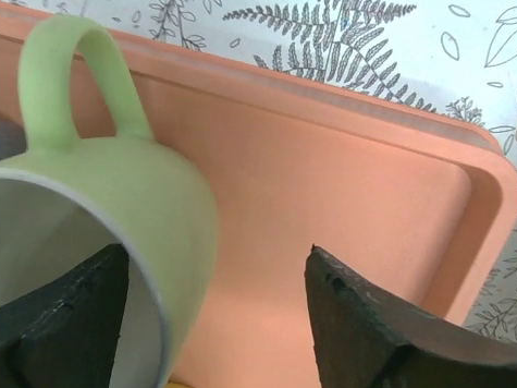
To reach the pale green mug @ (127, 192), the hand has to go left.
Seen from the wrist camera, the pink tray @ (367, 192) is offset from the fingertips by 0.06 m to the right.
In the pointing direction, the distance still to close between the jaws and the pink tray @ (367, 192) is 0.05 m.
